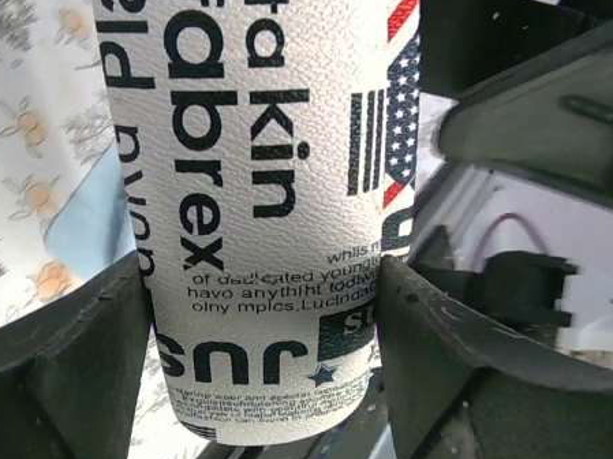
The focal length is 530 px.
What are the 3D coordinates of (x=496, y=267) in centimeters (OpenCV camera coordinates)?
(17.5, 3.4, 51.0)

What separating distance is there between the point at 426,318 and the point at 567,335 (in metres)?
0.42

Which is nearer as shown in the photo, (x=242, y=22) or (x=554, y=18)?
(x=242, y=22)

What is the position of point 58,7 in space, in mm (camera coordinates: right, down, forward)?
(-129, -115, 261)

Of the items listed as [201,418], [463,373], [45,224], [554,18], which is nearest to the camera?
[463,373]

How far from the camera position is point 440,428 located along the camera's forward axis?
0.307 feet

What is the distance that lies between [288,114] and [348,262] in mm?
41

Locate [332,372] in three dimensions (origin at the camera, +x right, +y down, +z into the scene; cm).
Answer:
(0.7, 3.8, 14.7)

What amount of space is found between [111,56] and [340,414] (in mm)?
116

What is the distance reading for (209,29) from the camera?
99mm

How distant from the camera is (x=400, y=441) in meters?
0.12

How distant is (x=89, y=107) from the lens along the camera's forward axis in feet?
0.91

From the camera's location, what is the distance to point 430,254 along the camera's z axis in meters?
0.60

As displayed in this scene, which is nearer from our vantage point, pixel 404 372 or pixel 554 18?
pixel 404 372

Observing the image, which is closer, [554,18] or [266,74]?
[266,74]

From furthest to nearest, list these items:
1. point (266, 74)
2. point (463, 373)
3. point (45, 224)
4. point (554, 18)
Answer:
point (45, 224) > point (554, 18) > point (266, 74) > point (463, 373)

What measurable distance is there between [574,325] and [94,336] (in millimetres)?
450

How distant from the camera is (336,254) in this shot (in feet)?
0.42

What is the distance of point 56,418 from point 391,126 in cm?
8.8

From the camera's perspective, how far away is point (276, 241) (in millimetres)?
122

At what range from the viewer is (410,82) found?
0.12 meters

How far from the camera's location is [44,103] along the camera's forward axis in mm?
257

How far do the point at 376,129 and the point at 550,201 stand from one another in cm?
75.2
